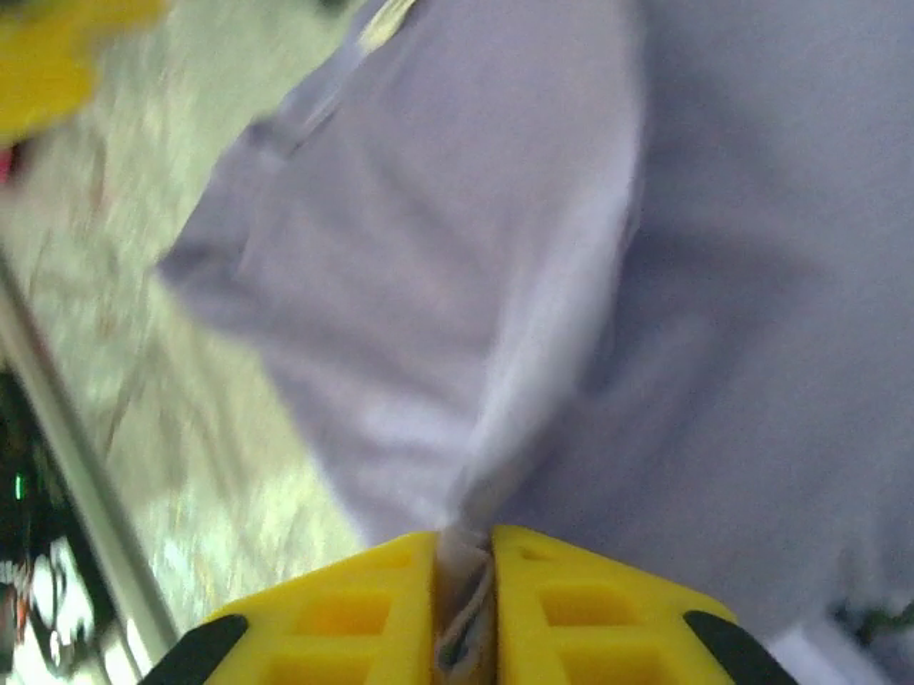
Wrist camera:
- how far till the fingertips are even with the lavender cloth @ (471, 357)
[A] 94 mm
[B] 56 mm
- [A]
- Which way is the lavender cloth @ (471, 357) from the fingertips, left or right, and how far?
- 4 mm to the right
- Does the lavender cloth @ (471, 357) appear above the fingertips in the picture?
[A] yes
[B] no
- [A]
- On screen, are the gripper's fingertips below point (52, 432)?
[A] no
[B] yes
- [B]
